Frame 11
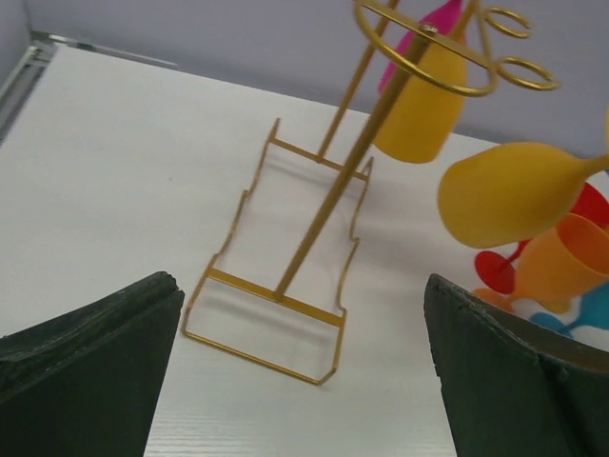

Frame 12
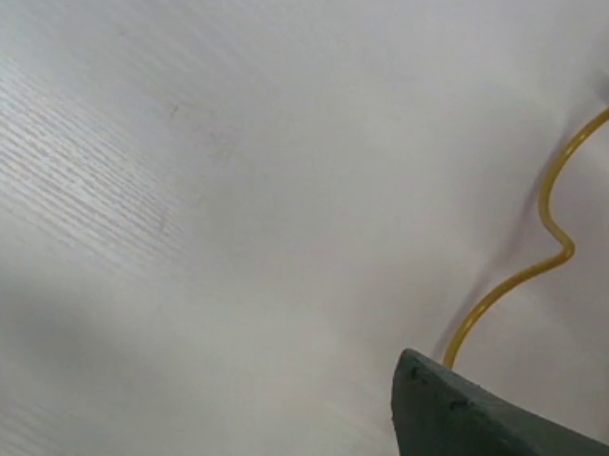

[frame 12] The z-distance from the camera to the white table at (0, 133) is 0.267 m.
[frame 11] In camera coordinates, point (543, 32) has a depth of 0.680 m.
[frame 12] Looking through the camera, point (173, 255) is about 0.300 m away.
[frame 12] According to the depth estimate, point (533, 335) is 0.391 m from the camera.
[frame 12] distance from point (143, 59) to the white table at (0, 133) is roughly 0.068 m
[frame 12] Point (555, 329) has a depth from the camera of 0.398 m.
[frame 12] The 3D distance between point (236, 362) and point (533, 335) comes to 0.173 m.
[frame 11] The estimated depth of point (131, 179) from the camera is 0.519 m.
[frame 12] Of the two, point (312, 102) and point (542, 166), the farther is point (542, 166).
